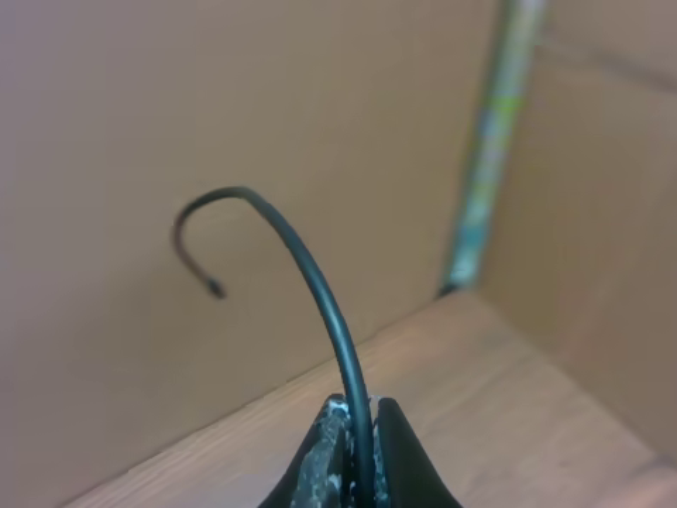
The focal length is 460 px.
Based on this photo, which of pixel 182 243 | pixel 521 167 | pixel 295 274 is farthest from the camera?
pixel 521 167

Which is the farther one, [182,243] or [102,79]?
[182,243]

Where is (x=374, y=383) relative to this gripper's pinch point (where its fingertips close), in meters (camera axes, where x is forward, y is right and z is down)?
(0.583, 0.048, 0.157)

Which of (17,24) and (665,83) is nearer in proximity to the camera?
(17,24)

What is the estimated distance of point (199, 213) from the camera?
0.451m

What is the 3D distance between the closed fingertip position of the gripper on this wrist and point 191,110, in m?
0.354

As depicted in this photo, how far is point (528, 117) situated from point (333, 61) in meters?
0.287

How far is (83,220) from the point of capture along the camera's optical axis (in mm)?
398

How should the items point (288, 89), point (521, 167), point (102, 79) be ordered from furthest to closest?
point (521, 167) → point (288, 89) → point (102, 79)

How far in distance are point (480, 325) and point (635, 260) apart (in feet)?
0.931

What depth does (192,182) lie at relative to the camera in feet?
1.402

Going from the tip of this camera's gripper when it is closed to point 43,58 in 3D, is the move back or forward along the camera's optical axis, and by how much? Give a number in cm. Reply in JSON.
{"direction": "forward", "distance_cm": 22.3}

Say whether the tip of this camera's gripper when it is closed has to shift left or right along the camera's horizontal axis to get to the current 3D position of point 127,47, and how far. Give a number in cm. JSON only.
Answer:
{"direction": "left", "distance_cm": 15.8}

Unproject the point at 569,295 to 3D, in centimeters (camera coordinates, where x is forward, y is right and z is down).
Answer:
(62.7, 32.9, 5.9)

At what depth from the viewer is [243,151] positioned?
1.423 feet

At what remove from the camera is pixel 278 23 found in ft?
1.244

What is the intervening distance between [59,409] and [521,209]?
0.620 metres

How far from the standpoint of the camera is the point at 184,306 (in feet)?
1.668

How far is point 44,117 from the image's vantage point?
339mm

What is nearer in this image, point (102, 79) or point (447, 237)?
point (102, 79)

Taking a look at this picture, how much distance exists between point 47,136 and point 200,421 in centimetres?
42.6

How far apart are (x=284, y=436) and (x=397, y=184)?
0.370 meters

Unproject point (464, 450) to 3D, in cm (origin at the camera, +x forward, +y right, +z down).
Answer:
(59.7, 16.9, 26.2)

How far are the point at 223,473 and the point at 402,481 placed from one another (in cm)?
61.0

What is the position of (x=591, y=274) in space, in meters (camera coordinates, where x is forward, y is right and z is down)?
(0.577, 0.334, 0.027)

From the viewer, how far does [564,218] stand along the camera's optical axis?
582mm

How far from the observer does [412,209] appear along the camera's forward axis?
0.616m
